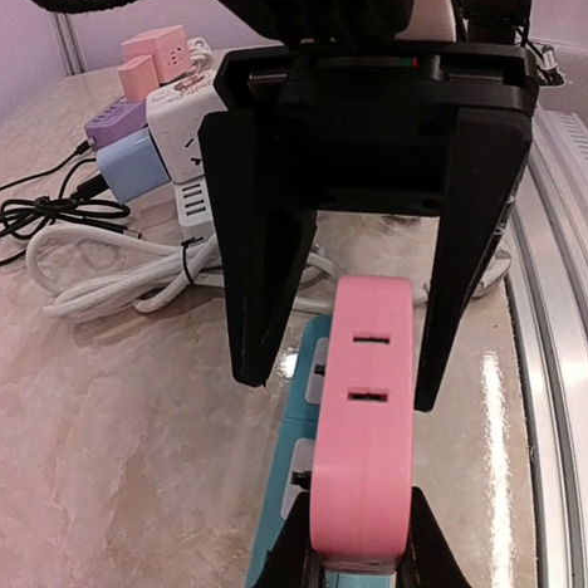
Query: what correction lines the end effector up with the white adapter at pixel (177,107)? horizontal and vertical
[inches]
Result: 4.3 inches to the left and 3.1 inches up, then it's aligned.
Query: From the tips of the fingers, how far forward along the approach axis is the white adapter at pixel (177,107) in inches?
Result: Estimated 8.4 inches.
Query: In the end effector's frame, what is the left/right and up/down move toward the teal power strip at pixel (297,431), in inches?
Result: To line the gripper up with the teal power strip at pixel (297,431) in its own frame, it should move 0.8 inches to the left and 1.4 inches down.
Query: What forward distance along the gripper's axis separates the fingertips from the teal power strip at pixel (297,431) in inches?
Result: 2.4 inches.
